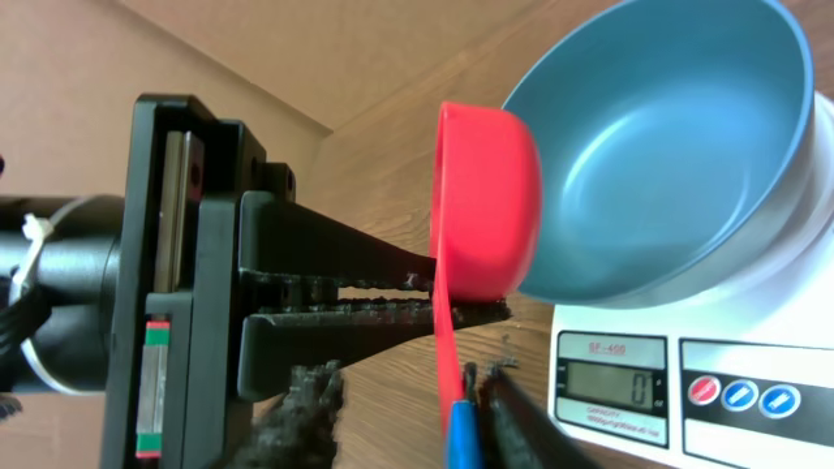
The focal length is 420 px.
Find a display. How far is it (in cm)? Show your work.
Position in the image: (606, 383)
Edge pixels: (568, 379), (652, 391)
Size in pixels = √((652 − 568)² + (391 − 379)²) = 85 px
Physical size ≈ 4.8 cm
Distance = focal length × physical size ÷ size in pixels = 420 × 4.8 ÷ 85 = 23.7 cm
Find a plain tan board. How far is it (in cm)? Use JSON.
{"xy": [331, 52], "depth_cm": 67.4}
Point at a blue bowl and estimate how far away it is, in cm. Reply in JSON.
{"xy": [665, 102], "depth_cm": 24.9}
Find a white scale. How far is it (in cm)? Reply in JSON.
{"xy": [693, 378], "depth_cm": 21.0}
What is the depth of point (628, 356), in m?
0.238
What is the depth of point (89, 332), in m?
0.101
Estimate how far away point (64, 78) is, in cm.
64.4
